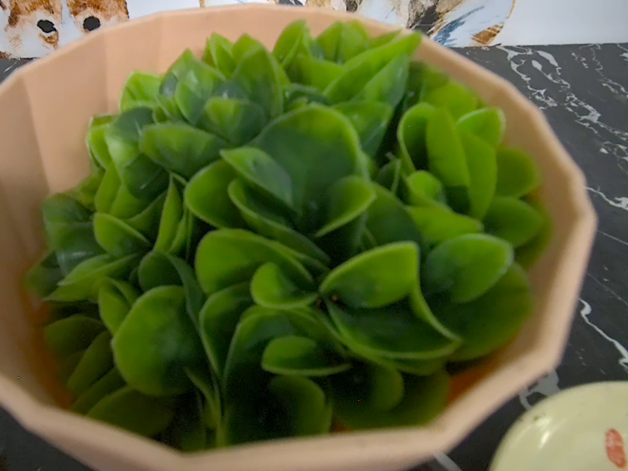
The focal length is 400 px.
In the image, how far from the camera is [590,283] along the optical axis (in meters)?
0.238

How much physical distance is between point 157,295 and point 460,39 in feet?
1.489

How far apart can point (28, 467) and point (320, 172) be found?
15.4cm

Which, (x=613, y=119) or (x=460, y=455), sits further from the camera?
(x=613, y=119)

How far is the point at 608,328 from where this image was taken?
0.728 ft

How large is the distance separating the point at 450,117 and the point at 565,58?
37.7 centimetres

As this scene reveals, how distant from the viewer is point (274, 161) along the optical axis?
7.7 cm

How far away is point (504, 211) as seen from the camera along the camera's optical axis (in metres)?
0.090

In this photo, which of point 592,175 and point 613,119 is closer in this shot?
point 592,175

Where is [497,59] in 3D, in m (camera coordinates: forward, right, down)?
(0.399, 0.146, -0.139)

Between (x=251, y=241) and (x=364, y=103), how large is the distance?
0.040 metres

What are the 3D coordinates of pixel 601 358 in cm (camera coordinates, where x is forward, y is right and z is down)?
(21.0, 11.7, 5.0)

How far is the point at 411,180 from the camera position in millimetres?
85

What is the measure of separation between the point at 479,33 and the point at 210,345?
463 millimetres

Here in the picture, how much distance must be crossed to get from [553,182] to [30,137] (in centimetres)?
12.2

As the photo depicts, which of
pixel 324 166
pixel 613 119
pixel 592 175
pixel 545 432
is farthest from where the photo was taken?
pixel 613 119

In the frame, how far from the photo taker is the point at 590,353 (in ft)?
0.692

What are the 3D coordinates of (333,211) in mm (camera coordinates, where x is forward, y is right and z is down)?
(77, 3, -4)

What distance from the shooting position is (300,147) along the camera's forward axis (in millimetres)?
77

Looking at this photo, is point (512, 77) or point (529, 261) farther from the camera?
point (512, 77)

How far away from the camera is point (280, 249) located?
0.231 ft

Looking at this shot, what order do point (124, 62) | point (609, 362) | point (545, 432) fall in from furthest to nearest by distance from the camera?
point (609, 362) > point (545, 432) > point (124, 62)

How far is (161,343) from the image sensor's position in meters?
0.067
